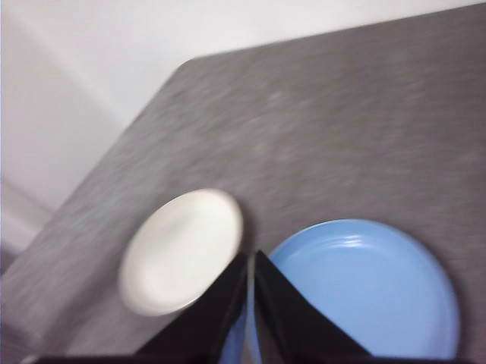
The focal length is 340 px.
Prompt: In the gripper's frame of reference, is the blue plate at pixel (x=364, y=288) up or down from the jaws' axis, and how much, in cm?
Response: down 16.2 centimeters

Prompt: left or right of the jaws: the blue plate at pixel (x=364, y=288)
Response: right

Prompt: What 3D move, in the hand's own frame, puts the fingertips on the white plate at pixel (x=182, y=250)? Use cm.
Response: left 9.9 centimeters / down 21.0 centimeters / forward 33.4 centimeters

